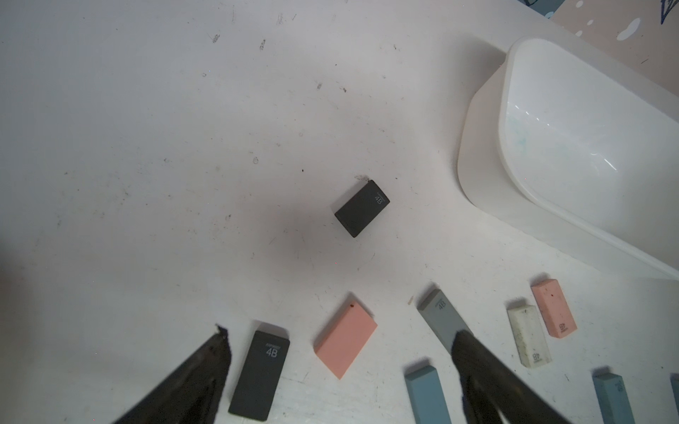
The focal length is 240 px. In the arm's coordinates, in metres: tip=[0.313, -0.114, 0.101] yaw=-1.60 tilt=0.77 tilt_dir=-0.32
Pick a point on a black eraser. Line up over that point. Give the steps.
Black eraser: pixel (359, 211)
Where the gripper would land: (306, 311)
Gap right in the picture ≈ 0.041 m
Gap up in the picture ≈ 0.073 m
Picture right, in the arm's axes = (cos(yaw), sin(yaw)) = (cos(-1.60), sin(-1.60)) = (-0.029, -1.000)
Picture up, in the arm's axes = (-sin(yaw), cos(yaw)) = (1.000, -0.029)
Move = gap right × picture right + gap up × picture up = 0.041 × (-0.029, -1.000) + 0.073 × (1.000, -0.029) = (0.072, -0.043) m
Target = tip + move = (0.313, -0.114) + (0.072, -0.043) = (0.385, -0.157) m
Length of the move = √(0.072² + (-0.043)²) = 0.084 m
Lined up to begin with (within 0.02 m)? 0.084 ≥ 0.02, so no
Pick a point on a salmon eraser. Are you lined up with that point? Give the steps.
Salmon eraser: pixel (350, 333)
Where the gripper would land: (306, 311)
Gap right in the picture ≈ 0.031 m
Gap up in the picture ≈ -0.014 m
Picture right, in the arm's axes = (cos(yaw), sin(yaw)) = (cos(-1.60), sin(-1.60)) = (-0.029, -1.000)
Picture up, in the arm's axes = (-sin(yaw), cos(yaw)) = (1.000, -0.029)
Move = gap right × picture right + gap up × picture up = 0.031 × (-0.029, -1.000) + (-0.014) × (1.000, -0.029) = (-0.015, -0.031) m
Target = tip + move = (0.313, -0.114) + (-0.015, -0.031) = (0.298, -0.145) m
Length of the move = √((-0.015)² + (-0.031)²) = 0.034 m
Lined up (within 0.02 m)? 0.034 ≥ 0.02, so no
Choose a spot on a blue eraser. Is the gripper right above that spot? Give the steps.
Blue eraser: pixel (428, 401)
Where the gripper would land: (306, 311)
Gap right in the picture ≈ 0.091 m
Gap up in the picture ≈ -0.060 m
Picture right, in the arm's axes = (cos(yaw), sin(yaw)) = (cos(-1.60), sin(-1.60)) = (-0.029, -1.000)
Picture up, in the arm's axes = (-sin(yaw), cos(yaw)) = (1.000, -0.029)
Move = gap right × picture right + gap up × picture up = 0.091 × (-0.029, -1.000) + (-0.060) × (1.000, -0.029) = (-0.063, -0.089) m
Target = tip + move = (0.313, -0.114) + (-0.063, -0.089) = (0.250, -0.203) m
Length of the move = √((-0.063)² + (-0.089)²) = 0.109 m
Lined up (within 0.02 m)? 0.109 ≥ 0.02, so no
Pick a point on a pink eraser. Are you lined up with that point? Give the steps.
Pink eraser: pixel (559, 323)
Where the gripper would land: (306, 311)
Gap right in the picture ≈ 0.234 m
Gap up in the picture ≈ -0.016 m
Picture right, in the arm's axes = (cos(yaw), sin(yaw)) = (cos(-1.60), sin(-1.60)) = (-0.029, -1.000)
Picture up, in the arm's axes = (-sin(yaw), cos(yaw)) = (1.000, -0.029)
Move = gap right × picture right + gap up × picture up = 0.234 × (-0.029, -1.000) + (-0.016) × (1.000, -0.029) = (-0.023, -0.234) m
Target = tip + move = (0.313, -0.114) + (-0.023, -0.234) = (0.290, -0.348) m
Length of the move = √((-0.023)² + (-0.234)²) = 0.235 m
Lined up (within 0.02 m)? 0.235 ≥ 0.02, so no
